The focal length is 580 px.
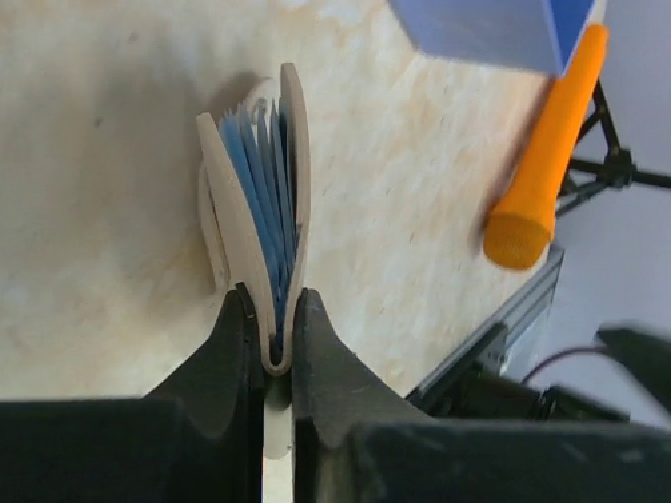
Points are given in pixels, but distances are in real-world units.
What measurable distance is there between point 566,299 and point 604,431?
2.634 feet

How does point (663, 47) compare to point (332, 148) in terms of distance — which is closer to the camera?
point (332, 148)

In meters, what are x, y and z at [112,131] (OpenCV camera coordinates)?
(-0.064, -0.035, 0.159)

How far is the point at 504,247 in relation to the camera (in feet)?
1.480

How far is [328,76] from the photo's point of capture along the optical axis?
0.784 ft

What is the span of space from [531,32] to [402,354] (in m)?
0.234

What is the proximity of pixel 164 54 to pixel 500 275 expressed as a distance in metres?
0.444

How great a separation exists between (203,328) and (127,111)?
92mm

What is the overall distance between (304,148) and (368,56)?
122 millimetres

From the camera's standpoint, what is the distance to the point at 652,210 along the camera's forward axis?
68.8 cm

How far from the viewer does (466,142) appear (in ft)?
1.279

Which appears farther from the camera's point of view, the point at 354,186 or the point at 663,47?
the point at 663,47

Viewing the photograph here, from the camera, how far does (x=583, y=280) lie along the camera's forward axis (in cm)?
76.2

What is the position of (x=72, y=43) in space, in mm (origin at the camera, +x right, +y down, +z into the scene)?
(-68, -54, 141)

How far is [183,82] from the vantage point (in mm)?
176

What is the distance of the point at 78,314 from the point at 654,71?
66.1cm

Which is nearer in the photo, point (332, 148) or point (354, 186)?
point (332, 148)

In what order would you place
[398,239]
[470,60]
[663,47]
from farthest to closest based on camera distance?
[663,47] > [398,239] > [470,60]

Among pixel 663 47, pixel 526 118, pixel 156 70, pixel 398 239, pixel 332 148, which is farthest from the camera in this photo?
pixel 663 47

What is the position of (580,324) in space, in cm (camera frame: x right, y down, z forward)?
(31.4, 9.4, 78.0)

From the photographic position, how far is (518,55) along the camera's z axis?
0.849ft

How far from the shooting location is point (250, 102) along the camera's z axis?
0.664ft

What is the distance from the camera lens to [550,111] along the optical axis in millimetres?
484
